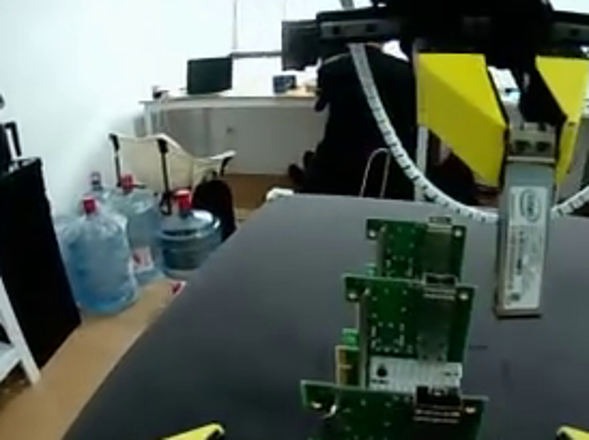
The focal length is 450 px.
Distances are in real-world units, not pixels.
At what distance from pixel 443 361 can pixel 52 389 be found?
5.278 feet

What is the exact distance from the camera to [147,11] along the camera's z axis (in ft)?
8.538

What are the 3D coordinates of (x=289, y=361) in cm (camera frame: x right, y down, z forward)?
(-0.7, 12.4, 38.6)

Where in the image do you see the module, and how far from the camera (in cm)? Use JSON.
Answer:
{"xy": [521, 235], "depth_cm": 13.7}

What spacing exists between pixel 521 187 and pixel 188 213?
1.662 m

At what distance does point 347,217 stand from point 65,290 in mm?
1465

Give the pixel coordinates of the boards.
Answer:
(403,434)

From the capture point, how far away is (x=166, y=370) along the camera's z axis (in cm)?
38.2

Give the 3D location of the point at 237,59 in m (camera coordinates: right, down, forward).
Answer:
(-0.449, -1.171, 3.150)

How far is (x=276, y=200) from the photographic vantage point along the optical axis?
76.5 centimetres

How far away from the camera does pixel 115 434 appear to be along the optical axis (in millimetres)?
308

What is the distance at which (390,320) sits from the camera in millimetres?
219

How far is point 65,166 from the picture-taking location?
85.38 inches

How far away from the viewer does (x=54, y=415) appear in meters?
1.273

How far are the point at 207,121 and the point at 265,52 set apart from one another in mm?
682

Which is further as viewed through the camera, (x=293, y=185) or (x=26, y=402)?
(x=293, y=185)

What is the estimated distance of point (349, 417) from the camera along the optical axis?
150 millimetres

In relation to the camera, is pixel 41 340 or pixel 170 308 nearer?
pixel 170 308

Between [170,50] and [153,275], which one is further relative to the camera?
[170,50]
